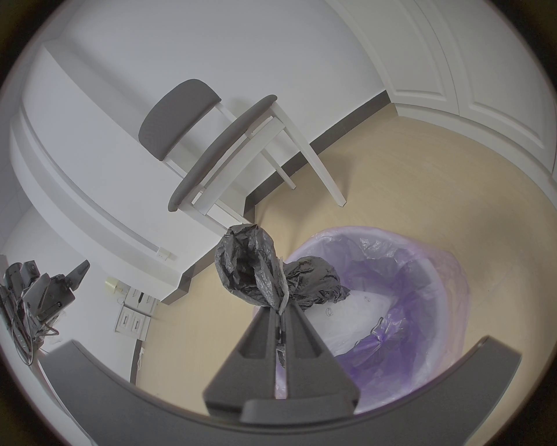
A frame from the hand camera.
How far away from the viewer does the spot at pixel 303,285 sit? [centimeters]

10.1 centimeters

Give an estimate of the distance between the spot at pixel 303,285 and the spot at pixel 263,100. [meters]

0.393 meters

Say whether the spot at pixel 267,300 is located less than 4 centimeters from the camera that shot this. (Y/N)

N

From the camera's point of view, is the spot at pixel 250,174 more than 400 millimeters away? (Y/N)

Y

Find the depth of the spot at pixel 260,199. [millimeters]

1050 millimeters

